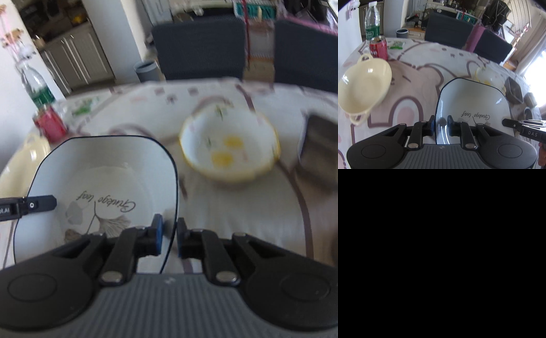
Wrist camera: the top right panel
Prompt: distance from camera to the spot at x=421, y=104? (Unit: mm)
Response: 261 millimetres

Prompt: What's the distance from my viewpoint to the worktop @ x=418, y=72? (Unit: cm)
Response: 31.8 centimetres

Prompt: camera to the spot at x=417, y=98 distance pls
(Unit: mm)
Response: 267 millimetres

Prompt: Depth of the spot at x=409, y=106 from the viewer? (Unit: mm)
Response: 249 millimetres

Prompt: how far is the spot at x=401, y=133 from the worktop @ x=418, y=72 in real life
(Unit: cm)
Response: 26.9 centimetres

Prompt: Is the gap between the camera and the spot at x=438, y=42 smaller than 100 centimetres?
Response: yes

